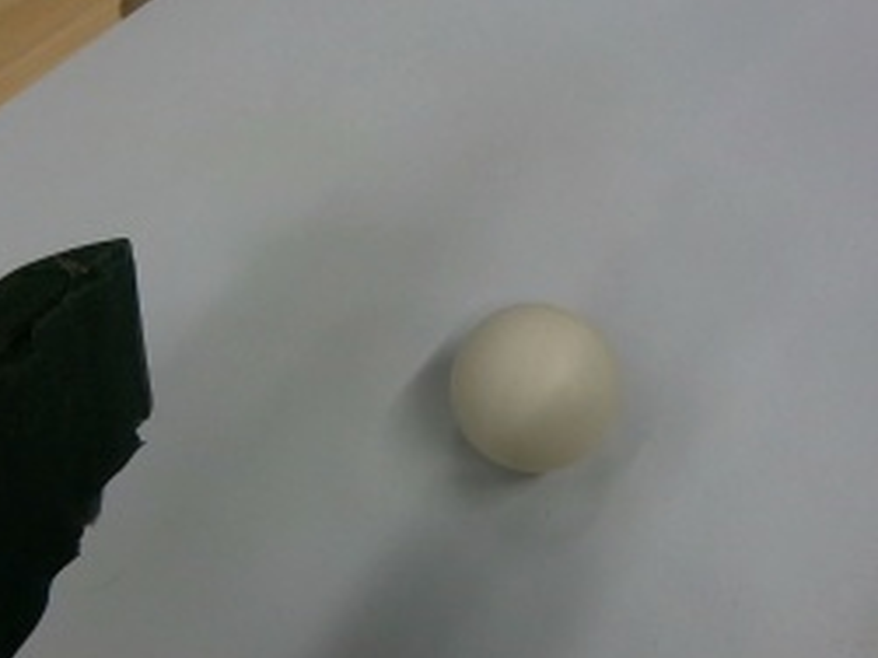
Quick check: the white ball wider than 9 cm? Return a boolean.
=> false
For this image, determine the depth of the white ball.
=> 17 cm
